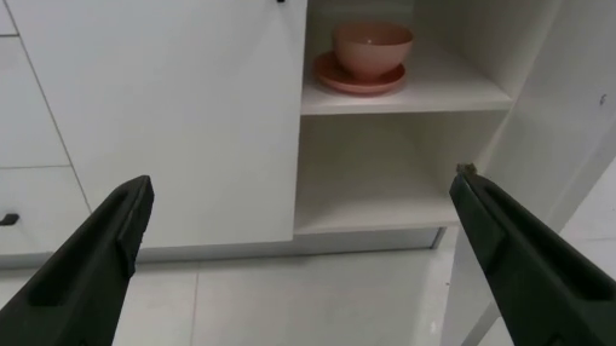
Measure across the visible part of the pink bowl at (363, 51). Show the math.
Actual size ≈ 12.3 cm
Edges: (334, 51), (408, 51)
Size in the image = 408 - 334 = 74 px
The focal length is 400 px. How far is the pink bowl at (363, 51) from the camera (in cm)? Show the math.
Depth = focal length · actual size / size in the image = 400 · 12.3 / 74 = 66.5 cm
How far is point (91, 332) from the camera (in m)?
0.087
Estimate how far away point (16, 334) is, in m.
0.072
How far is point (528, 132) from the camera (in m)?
0.637
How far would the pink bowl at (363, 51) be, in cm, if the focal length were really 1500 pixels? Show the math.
Depth = focal length · actual size / size in the image = 1500 · 12.3 / 74 = 249.3 cm
